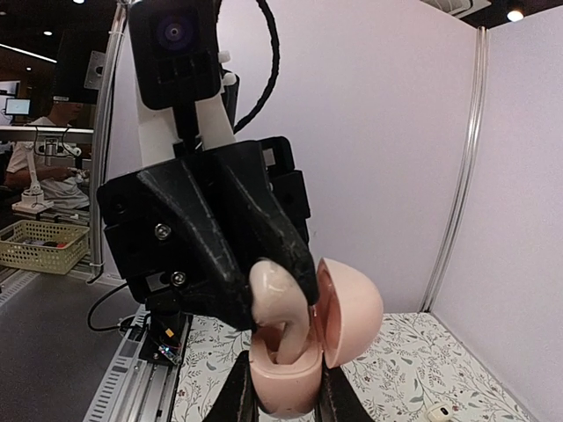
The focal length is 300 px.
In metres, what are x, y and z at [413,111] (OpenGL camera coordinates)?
(0.364, 0.271, -0.748)

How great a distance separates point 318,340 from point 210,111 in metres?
0.11

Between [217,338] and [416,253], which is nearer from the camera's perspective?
[217,338]

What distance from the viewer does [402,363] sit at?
586 mm

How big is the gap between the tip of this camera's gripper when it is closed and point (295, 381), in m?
0.03

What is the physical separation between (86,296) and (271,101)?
0.67m

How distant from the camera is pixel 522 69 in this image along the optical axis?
0.57 metres

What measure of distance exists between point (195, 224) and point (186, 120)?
2.93 inches

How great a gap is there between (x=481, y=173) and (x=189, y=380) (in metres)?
0.90

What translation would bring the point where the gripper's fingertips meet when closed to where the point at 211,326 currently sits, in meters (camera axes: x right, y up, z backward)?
(-0.163, -0.216, -0.544)

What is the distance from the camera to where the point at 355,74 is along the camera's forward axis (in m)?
0.71

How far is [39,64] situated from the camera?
3.04 meters

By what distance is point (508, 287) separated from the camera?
1.904 feet

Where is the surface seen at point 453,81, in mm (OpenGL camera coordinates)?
(510, 382, -740)

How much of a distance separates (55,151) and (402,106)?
101.3 cm

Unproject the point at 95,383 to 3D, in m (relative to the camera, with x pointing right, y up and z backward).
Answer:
(-0.318, -0.297, -0.381)

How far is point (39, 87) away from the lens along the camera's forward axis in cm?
310.7

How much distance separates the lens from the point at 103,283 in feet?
2.27

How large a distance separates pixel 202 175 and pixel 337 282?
71 millimetres

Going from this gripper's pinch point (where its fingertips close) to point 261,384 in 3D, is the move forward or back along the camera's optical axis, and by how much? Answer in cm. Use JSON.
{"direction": "back", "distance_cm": 2.5}

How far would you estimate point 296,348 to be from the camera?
0.07 m

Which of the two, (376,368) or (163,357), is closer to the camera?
(163,357)

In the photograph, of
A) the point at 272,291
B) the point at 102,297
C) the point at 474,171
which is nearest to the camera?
the point at 272,291

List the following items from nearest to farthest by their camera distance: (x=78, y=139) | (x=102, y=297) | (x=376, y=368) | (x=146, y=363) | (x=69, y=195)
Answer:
(x=146, y=363) → (x=376, y=368) → (x=102, y=297) → (x=78, y=139) → (x=69, y=195)

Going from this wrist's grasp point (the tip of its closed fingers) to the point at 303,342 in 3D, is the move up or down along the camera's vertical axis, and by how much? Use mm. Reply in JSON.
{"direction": "up", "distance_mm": 18}

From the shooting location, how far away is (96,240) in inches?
27.46

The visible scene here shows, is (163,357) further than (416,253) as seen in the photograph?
No
